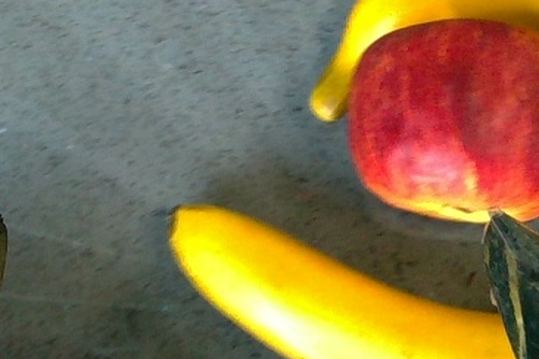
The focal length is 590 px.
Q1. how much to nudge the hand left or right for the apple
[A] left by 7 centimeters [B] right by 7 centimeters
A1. B

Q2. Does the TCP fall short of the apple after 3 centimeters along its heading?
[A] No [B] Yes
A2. B

